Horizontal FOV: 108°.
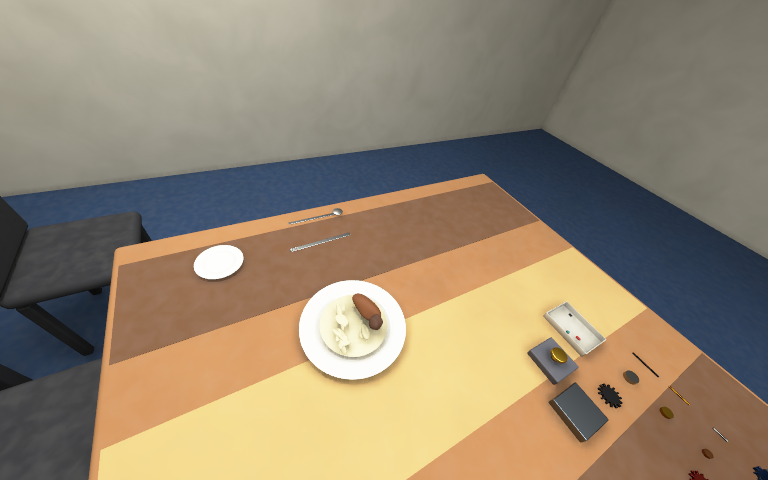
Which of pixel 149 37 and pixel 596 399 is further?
pixel 149 37

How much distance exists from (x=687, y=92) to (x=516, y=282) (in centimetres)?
360.4

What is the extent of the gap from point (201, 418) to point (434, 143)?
3.351m

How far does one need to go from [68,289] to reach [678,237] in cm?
436.6

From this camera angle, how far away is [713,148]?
9.278ft

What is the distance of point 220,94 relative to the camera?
2.100 metres

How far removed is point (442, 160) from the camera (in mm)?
3148

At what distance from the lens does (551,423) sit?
2.339 ft

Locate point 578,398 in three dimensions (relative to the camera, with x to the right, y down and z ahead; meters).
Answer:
(0.507, 0.413, 0.740)

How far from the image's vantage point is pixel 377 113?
2.816 metres

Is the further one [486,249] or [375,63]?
[375,63]

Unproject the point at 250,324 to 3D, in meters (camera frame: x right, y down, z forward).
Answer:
(-0.367, 0.232, 0.780)

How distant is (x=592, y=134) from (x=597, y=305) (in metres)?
3.715

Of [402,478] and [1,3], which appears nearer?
[402,478]

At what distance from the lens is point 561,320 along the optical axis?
3.066 ft

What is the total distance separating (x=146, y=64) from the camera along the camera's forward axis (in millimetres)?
1807

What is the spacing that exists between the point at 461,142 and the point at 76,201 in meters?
3.607

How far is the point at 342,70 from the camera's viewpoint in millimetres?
2386

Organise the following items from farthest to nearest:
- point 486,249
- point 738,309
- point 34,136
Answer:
1. point 738,309
2. point 34,136
3. point 486,249

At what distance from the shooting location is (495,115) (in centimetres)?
362.5

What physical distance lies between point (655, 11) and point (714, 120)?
1.281 m

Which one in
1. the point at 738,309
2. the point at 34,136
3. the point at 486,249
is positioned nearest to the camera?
the point at 486,249

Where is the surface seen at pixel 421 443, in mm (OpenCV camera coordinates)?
(85, 461, 644)
